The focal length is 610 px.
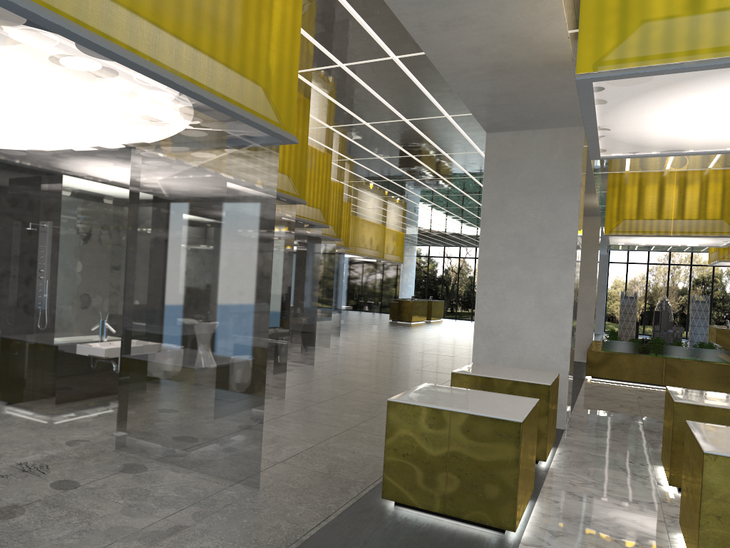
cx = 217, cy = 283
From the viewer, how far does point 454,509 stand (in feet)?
19.8

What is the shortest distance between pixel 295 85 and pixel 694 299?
1808cm

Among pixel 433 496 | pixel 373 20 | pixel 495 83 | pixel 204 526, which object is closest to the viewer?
pixel 204 526

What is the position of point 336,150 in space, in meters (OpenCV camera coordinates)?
(3.20, -3.56, 16.31)

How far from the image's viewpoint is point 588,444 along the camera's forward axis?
386 inches

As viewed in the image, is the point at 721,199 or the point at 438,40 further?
the point at 721,199

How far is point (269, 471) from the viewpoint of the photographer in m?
7.41

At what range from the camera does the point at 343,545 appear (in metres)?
5.45

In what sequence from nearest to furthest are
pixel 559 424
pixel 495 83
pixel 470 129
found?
pixel 495 83 < pixel 559 424 < pixel 470 129

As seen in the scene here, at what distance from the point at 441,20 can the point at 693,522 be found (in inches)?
216

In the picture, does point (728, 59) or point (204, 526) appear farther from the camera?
point (204, 526)

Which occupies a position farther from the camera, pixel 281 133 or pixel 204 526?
pixel 281 133

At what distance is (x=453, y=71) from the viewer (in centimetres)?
844

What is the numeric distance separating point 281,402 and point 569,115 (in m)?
7.04

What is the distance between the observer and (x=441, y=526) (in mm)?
6026

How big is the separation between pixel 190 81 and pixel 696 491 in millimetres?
5536

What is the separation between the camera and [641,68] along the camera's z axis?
15.7 ft

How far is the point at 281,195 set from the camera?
438 inches

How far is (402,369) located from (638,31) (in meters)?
13.4

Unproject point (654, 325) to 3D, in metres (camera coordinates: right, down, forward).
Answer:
(14.17, 1.35, 19.71)

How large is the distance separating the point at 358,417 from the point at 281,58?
6.68 m

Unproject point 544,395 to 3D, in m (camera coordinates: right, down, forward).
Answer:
(4.43, 1.52, 8.25)

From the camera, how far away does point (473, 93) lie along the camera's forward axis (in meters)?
9.29
